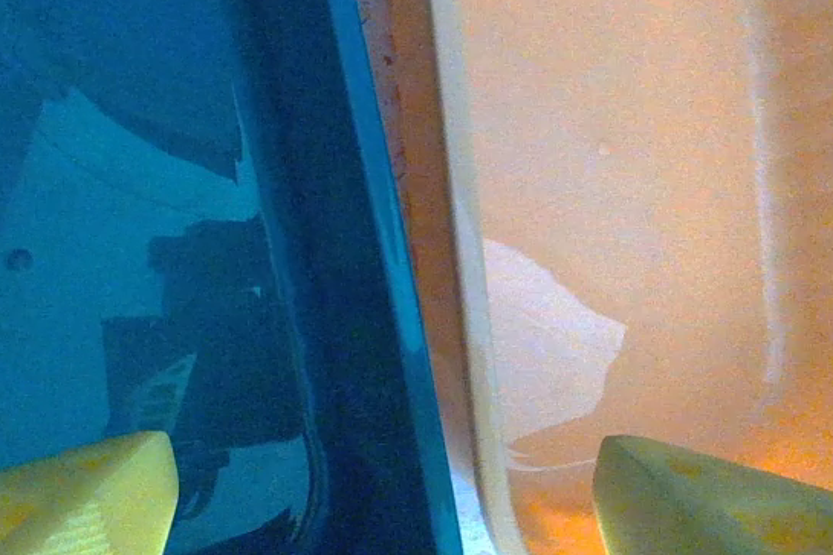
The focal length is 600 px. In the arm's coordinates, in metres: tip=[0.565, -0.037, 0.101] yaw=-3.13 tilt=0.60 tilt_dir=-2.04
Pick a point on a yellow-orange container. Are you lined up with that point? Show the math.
Yellow-orange container: pixel (632, 61)
Going straight down, the gripper lands at: (301, 379)
Error right in the picture ≈ 0.110 m
Error up in the picture ≈ 0.102 m
Picture right, in the arm's axes = (cos(yaw), sin(yaw)) = (cos(-3.13), sin(-3.13)) = (-1.000, -0.012)
Picture up, in the arm's axes = (-sin(yaw), cos(yaw)) = (0.012, -1.000)
Move = error right × picture right + error up × picture up = 0.110 × (-1.000, -0.012) + 0.102 × (0.012, -1.000) = (-0.109, -0.103) m
Target = tip + move = (0.565, -0.037) + (-0.109, -0.103) = (0.456, -0.140) m
Length of the move = √((-0.109)² + (-0.103)²) = 0.150 m
Lined up (within 0.02 m)? 0.150 ≥ 0.02, so no
